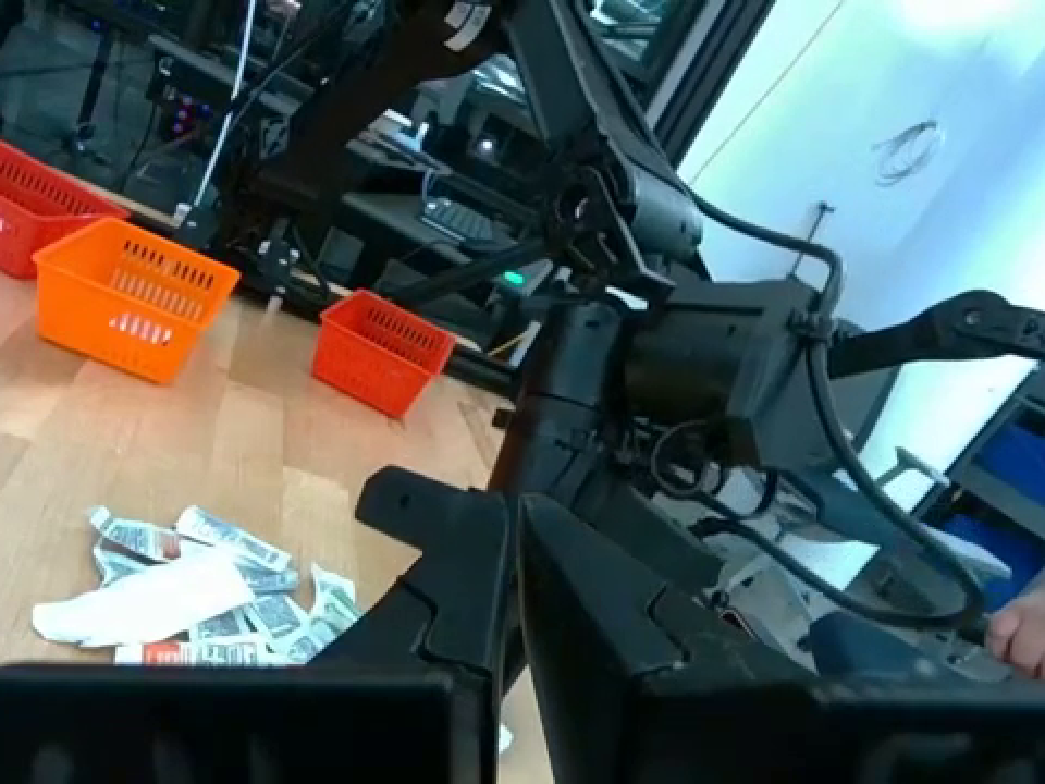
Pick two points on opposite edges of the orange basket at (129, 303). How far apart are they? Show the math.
True size ≈ 11.1 cm
Opposite edges: (35, 261), (203, 328)
Apparent size = √((203 - 35)² + (328 - 261)²) = 181 px
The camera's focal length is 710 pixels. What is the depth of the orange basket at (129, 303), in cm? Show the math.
Distance = focal length · true size / apparent size = 710 · 11.1 / 181 = 43.5 cm
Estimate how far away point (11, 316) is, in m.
0.480
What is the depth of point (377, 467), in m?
0.540
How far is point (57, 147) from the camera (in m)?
2.490
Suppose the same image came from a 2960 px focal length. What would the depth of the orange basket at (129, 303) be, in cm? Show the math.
Distance = focal length · true size / apparent size = 2960 · 11.1 / 181 = 181.5 cm
